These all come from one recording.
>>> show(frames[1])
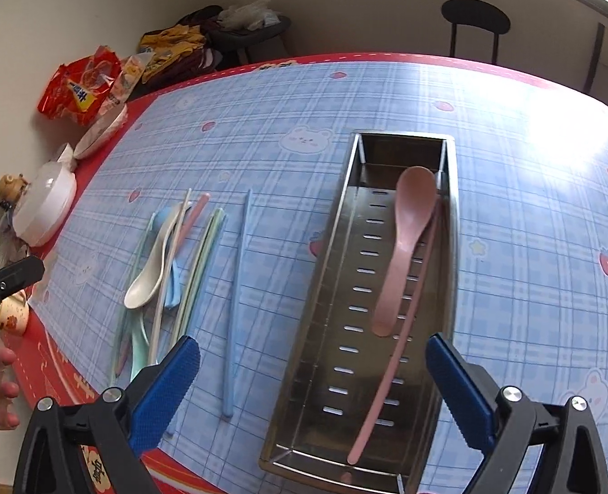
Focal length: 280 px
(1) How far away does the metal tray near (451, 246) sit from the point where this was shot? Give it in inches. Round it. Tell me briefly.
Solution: Maybe 7 inches.
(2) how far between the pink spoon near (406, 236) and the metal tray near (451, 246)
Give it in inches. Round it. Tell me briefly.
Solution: approx 2 inches
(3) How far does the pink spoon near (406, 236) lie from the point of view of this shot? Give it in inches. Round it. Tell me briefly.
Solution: Approximately 9 inches.
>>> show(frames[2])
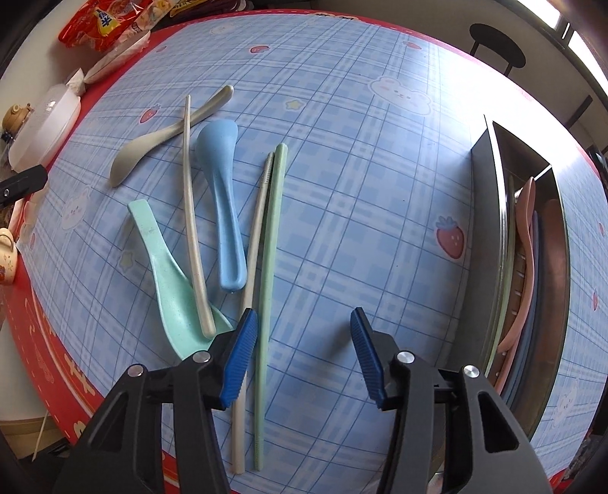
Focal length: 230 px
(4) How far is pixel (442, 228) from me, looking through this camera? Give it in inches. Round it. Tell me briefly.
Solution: That's 6 inches.
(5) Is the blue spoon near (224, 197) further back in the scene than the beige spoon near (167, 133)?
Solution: No.
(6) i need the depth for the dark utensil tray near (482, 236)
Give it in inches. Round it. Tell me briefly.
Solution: It's roughly 5 inches from the lens.
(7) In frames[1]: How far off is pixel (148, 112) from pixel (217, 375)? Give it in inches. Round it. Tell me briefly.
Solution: ~26 inches
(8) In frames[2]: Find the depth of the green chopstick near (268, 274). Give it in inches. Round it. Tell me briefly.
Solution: About 5 inches from the camera.
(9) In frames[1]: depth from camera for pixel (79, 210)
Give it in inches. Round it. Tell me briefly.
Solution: The camera is 17 inches from pixel (79, 210).
